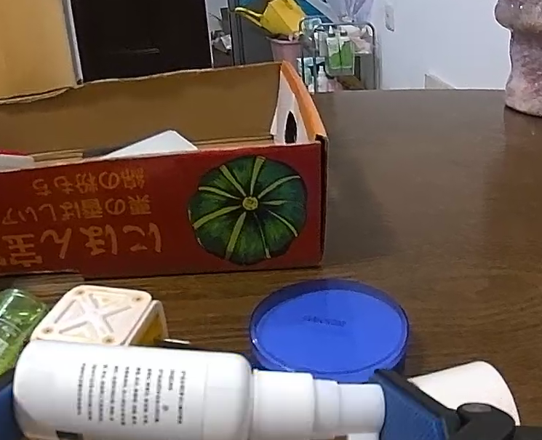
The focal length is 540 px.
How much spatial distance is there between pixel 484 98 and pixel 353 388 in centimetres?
59.1

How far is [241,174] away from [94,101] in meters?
0.26

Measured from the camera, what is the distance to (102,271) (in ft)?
0.93

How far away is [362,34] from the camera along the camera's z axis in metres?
1.98

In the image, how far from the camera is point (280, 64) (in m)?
0.46

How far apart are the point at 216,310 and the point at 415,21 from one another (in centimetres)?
155.2

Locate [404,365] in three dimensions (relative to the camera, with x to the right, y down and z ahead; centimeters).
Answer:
(5.7, 6.0, 21.7)

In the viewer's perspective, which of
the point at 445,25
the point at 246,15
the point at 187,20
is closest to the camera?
the point at 445,25

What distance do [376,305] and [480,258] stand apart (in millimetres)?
95

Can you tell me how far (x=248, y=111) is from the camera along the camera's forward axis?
1.557 feet

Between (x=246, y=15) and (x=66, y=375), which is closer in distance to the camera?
(x=66, y=375)

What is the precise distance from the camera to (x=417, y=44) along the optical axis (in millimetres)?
1598

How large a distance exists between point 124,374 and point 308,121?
20.3cm

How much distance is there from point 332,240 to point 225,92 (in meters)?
0.21

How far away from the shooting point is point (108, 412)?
111mm

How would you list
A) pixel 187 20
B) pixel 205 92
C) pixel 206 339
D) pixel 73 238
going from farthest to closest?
pixel 187 20
pixel 205 92
pixel 73 238
pixel 206 339

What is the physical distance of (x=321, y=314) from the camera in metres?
0.23

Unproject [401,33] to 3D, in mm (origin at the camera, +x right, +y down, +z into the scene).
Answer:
(453, -630, 1733)

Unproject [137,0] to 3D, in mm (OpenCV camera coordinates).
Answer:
(-1103, -1917, 4320)

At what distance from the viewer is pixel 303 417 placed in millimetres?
119

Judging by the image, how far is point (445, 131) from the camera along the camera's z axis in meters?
0.50

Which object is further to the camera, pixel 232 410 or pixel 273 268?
pixel 273 268

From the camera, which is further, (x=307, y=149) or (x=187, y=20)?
(x=187, y=20)
